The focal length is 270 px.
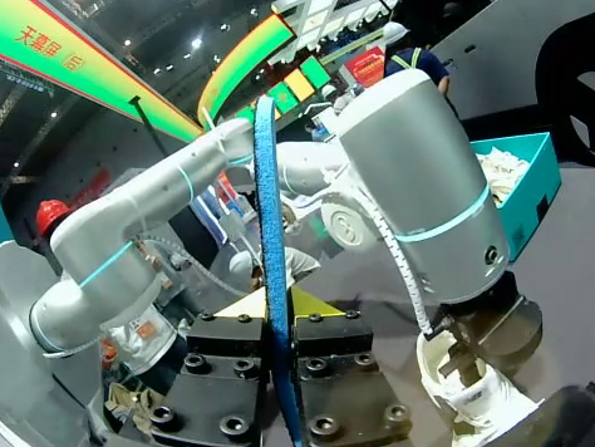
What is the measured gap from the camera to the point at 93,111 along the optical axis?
5.167 m

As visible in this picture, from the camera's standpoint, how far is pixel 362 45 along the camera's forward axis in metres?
6.760

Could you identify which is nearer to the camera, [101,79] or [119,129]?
[101,79]

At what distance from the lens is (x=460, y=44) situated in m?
1.535

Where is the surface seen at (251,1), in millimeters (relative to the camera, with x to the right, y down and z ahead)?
(-1070, -5508, 4881)

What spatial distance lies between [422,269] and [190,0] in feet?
21.563

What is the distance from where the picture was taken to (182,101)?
6913 millimetres

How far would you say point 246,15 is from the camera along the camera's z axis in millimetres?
5266

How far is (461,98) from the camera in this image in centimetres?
204.0

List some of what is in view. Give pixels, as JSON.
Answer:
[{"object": "insole", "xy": [270, 217]}]

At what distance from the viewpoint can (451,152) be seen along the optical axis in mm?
154

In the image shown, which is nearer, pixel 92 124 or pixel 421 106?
pixel 421 106

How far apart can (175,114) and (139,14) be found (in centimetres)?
327.1

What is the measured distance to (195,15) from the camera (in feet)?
14.575

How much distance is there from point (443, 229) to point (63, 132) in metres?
8.477

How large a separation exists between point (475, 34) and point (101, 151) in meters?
8.311

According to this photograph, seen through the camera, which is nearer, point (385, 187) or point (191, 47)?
point (385, 187)

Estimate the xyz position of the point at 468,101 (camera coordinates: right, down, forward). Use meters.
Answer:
(1.662, -1.093, 1.948)
